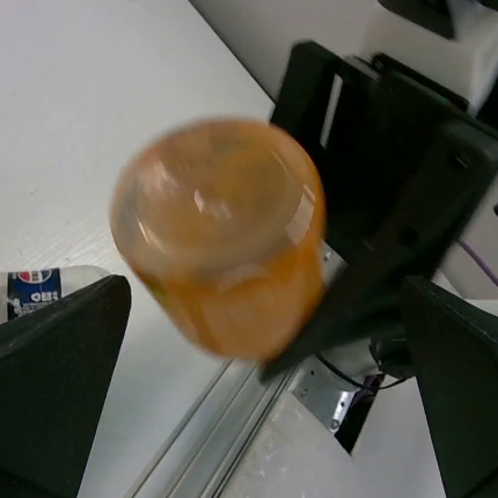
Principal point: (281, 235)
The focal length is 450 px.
Find x, y, z, in cm, such that the orange bottle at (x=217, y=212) is at the fingertip point plus (x, y, z) along the camera axes x right, y down, z forward. -> [-1.1, -2.3, -2.6]
